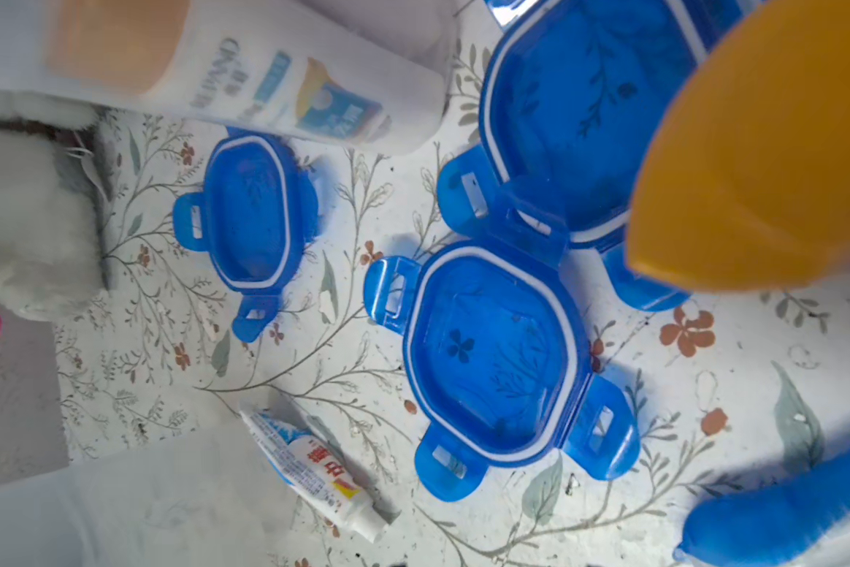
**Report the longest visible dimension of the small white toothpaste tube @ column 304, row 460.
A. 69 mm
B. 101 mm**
B

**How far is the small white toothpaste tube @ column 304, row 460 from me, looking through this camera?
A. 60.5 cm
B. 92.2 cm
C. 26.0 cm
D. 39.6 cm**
C

